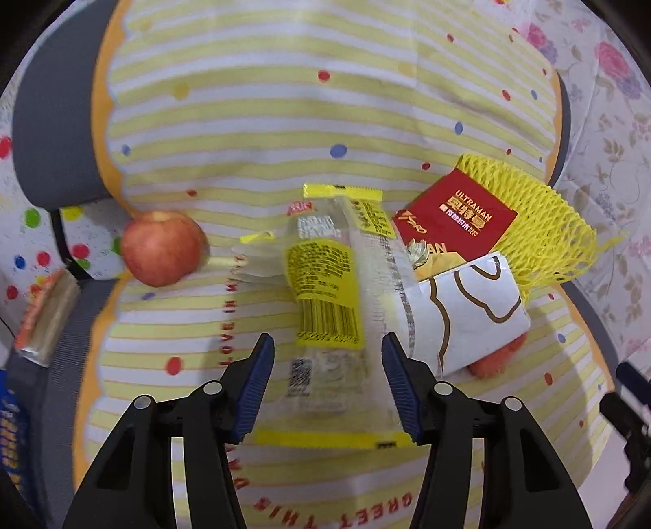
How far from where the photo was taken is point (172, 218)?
194 millimetres

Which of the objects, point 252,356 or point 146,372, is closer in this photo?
point 252,356

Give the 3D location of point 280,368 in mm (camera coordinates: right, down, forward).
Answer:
(-31, 60, 157)

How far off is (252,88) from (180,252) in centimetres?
14.9

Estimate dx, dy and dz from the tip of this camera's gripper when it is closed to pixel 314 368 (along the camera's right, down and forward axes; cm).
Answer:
(-0.6, 0.9, -1.5)

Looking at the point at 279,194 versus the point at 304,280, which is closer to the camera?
the point at 304,280

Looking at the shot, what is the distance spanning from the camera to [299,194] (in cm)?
22.1

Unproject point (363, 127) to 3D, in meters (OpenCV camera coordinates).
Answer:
(0.031, -0.128, 0.185)

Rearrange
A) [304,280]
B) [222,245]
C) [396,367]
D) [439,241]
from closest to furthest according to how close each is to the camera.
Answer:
[396,367] → [304,280] → [439,241] → [222,245]

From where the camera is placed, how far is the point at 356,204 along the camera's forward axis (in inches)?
7.89

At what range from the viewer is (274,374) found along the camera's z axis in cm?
15.4

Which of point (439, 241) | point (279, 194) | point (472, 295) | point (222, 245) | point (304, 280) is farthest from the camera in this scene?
point (222, 245)

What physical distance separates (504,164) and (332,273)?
23.3 centimetres

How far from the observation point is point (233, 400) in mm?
72

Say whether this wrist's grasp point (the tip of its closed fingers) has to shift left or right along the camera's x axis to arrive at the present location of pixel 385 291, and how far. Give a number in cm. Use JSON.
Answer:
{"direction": "right", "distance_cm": 3.7}

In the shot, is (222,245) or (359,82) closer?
(359,82)

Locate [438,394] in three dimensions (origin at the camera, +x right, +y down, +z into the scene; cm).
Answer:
(3.7, 3.9, 7.0)

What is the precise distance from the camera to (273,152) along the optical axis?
0.184 meters

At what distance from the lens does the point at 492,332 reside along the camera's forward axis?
15.7cm

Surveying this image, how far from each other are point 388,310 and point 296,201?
13.5 cm

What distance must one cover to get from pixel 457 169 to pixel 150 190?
12.01 inches

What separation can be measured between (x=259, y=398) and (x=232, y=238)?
18.9 cm

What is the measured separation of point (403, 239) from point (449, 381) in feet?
0.388

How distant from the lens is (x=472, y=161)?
0.712 ft

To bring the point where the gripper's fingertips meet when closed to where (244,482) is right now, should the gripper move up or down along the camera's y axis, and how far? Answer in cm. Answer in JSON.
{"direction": "down", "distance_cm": 8.2}

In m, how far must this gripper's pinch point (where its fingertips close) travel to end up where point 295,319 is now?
0.063

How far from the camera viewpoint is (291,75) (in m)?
0.141
